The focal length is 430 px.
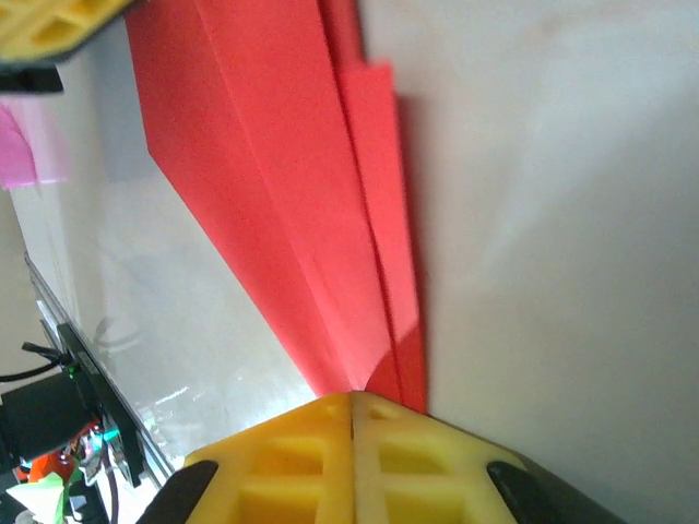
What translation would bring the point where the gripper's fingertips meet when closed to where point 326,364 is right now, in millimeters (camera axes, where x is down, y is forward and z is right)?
(-10, 5, -6)

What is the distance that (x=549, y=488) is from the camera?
0.064 m

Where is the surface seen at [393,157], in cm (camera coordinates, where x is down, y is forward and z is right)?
(-1.6, 6.7, 0.7)

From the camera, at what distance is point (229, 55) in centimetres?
9.0

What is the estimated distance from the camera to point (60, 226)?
1.047 feet

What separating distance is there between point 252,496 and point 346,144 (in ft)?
0.182

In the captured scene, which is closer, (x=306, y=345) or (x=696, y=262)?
(x=696, y=262)

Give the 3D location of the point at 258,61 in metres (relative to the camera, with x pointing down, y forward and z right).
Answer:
(-0.039, 0.083, -0.017)

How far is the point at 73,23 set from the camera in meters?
0.102

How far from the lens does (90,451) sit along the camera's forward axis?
0.380m

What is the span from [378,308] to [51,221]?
363 mm

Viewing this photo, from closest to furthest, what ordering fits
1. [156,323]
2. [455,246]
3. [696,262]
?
[696,262] → [455,246] → [156,323]

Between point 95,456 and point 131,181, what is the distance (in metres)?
0.326

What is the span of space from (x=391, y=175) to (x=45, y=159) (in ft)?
1.041

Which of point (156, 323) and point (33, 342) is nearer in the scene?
point (156, 323)

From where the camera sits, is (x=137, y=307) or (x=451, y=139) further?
(x=137, y=307)

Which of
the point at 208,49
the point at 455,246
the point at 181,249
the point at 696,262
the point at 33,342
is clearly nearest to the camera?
the point at 696,262

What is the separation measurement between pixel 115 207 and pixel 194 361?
0.084m

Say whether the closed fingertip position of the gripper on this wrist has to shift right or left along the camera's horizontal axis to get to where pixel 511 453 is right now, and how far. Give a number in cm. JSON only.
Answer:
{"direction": "right", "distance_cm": 2.4}

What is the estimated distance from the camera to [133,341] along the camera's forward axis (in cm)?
24.0

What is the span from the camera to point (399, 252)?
2.81 inches

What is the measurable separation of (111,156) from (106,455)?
0.316 meters

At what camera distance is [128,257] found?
20.2cm

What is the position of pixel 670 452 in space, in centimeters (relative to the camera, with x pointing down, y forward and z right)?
(2.2, 5.0, 3.8)

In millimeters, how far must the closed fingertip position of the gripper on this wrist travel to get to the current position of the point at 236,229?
55

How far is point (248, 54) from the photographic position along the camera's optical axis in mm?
85

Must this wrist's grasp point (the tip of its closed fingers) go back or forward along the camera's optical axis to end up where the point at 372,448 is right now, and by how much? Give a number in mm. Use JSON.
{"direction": "back", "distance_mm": 26}
